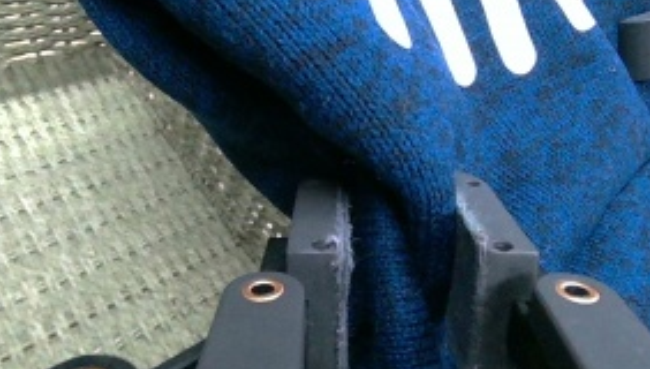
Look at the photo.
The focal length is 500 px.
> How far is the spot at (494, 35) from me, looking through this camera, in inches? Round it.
6
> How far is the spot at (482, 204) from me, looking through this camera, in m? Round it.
0.09
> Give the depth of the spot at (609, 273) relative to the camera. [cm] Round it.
15
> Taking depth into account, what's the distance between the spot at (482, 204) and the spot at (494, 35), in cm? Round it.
8
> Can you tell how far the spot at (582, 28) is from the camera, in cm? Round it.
17
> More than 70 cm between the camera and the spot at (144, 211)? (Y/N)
N.
